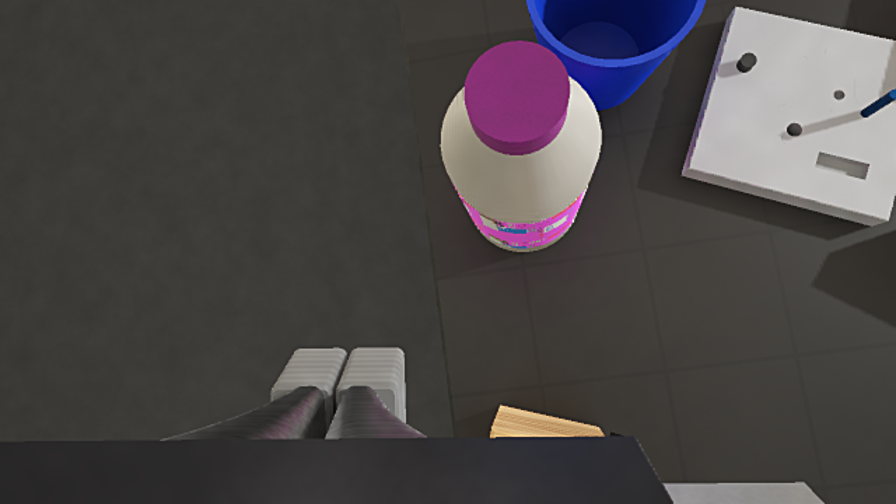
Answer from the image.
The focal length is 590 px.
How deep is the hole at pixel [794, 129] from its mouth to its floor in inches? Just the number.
0.4
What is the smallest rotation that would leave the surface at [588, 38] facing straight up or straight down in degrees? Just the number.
0
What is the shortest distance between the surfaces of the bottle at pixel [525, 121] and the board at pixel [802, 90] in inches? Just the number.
2.0
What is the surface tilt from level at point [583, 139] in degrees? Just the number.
61
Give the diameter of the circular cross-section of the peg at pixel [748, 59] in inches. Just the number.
0.3
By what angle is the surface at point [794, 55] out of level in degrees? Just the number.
0
